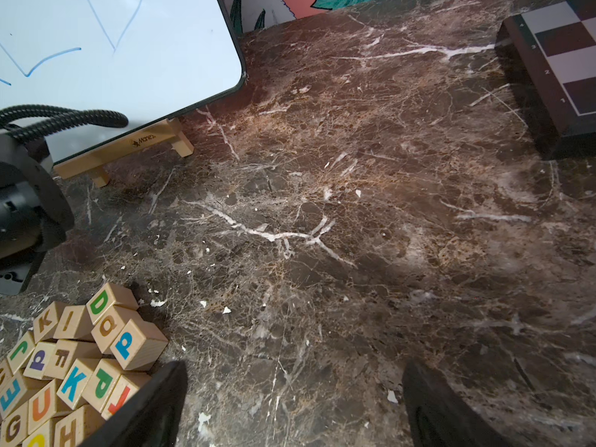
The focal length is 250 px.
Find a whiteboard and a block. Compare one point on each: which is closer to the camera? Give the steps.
Whiteboard: pixel (142, 55), depth ≈ 28.5 cm
Block: pixel (140, 343), depth ≈ 22.0 cm
Depths: 22.0 < 28.5
Closer: block
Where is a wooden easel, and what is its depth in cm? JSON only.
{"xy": [165, 131], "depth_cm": 31.4}
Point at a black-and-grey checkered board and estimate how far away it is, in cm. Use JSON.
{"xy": [591, 39], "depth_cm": 20.7}
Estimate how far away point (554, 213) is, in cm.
18.8
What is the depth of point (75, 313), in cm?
26.0
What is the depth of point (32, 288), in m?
0.35
